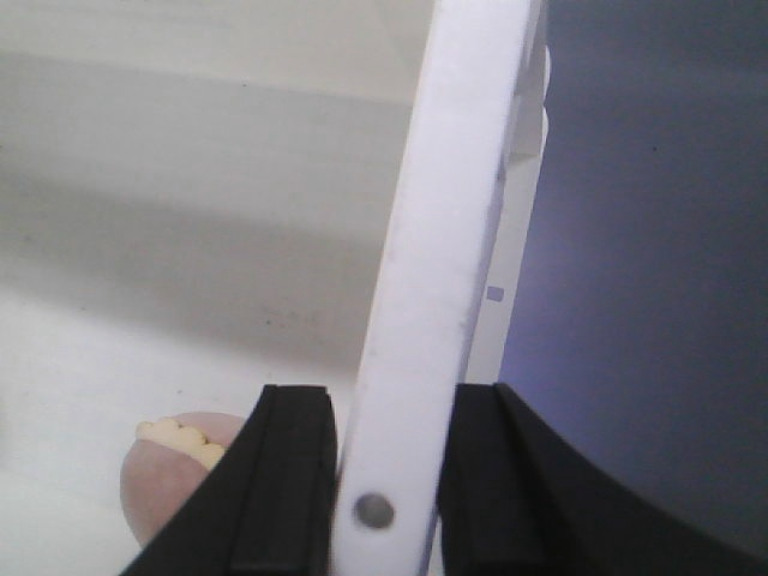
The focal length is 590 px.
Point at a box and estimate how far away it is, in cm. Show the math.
Pixel: (444, 240)
Endpoints: (378, 275), (481, 297)
Size in pixels = √((481 − 378)² + (297 − 275)²) = 105 px
True size ≈ 1.6 cm
Depth = focal length × true size / size in pixels = 590 × 1.6 / 105 = 9.0 cm
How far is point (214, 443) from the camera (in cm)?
27.3
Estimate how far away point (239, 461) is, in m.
0.09
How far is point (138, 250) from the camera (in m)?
0.36
